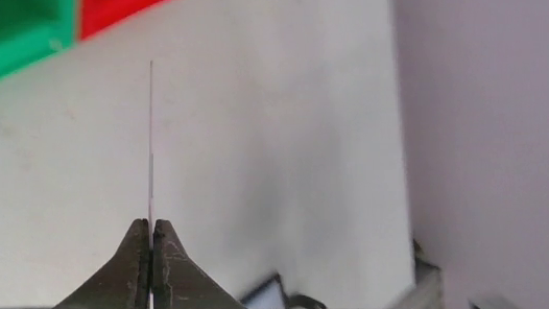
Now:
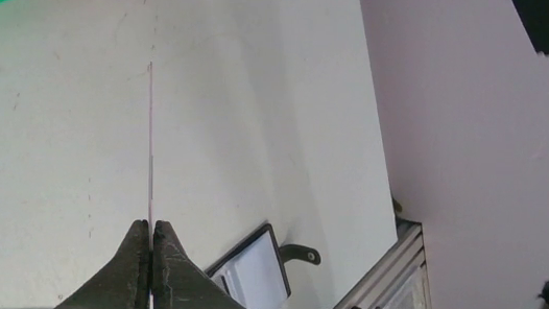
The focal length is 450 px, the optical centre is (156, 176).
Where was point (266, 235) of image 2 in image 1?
[274, 285]
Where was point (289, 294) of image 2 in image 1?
out of view
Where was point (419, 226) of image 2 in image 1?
[438, 271]
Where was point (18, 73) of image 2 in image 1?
[30, 134]
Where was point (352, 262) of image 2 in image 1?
[363, 308]
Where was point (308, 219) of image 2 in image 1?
[320, 267]
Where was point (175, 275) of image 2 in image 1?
on the gripper
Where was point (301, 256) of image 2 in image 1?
[308, 305]
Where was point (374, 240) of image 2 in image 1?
[388, 286]
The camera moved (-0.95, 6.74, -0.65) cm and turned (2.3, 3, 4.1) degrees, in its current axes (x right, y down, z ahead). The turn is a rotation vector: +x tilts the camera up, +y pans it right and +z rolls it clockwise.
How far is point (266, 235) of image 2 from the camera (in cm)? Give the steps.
Same point in image 1: (274, 285)
Lens distortion: small
Without the rotation = (274, 285) rotated by (-2.3, -3, -4.1) degrees = (258, 295)
Disparity in y = 295 - 235 = 60 px
Pixels from centre = 295 - 176 = 119 px
Depth = (focal length · move down - pixels from centre · move ahead) / disparity = (450 · 6.74 - 119 · (-0.65)) / 60 = (3033 - (-77.35)) / 60 = 3110.35 / 60 = 51.8 cm
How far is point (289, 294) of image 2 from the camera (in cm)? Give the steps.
Same point in image 1: out of view, so can't triangulate
Estimated depth ≈ 55.3 cm
